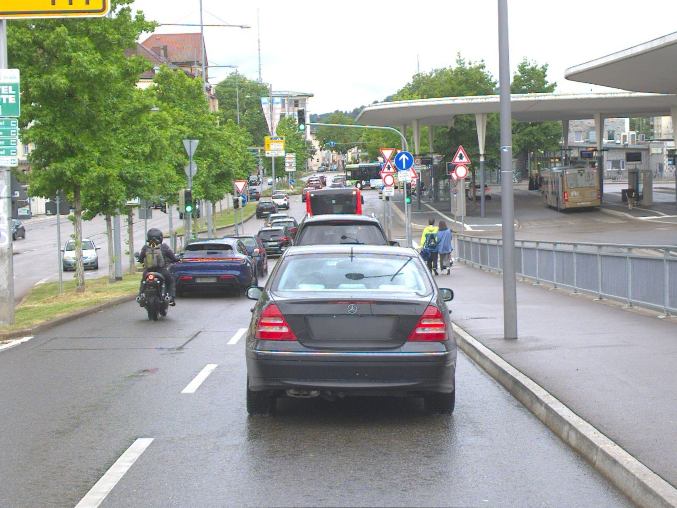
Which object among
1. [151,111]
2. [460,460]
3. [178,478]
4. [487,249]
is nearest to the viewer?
[178,478]

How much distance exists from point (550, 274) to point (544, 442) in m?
22.2

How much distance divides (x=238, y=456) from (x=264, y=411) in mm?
1679

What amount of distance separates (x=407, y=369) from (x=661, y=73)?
42735 millimetres

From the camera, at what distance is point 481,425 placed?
11156 mm

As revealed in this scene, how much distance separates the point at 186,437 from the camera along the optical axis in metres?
10.7

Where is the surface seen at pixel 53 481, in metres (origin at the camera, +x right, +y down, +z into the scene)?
(-1.73, 1.38, 8.85)

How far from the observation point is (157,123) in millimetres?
42535

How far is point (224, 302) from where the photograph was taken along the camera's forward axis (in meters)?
30.5

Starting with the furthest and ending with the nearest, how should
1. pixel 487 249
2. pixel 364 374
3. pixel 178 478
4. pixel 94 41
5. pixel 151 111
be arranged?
pixel 487 249 → pixel 151 111 → pixel 94 41 → pixel 364 374 → pixel 178 478

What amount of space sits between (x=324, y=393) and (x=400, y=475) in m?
1.70

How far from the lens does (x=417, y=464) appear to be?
9555 mm

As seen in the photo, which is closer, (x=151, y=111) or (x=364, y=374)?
(x=364, y=374)

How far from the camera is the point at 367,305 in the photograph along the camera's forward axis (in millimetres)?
10856

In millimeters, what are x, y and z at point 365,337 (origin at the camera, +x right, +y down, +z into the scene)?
(201, 617, 10830)

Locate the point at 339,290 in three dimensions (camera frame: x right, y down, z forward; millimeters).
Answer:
(12, 281, 11151)

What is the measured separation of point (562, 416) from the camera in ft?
35.9

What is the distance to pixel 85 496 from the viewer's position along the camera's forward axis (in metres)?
8.32

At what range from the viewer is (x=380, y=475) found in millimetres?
9093

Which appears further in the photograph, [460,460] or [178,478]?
[460,460]

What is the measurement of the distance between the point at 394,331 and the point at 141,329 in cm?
1192

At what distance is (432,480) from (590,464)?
1.26m

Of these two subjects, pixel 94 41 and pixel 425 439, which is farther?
pixel 94 41
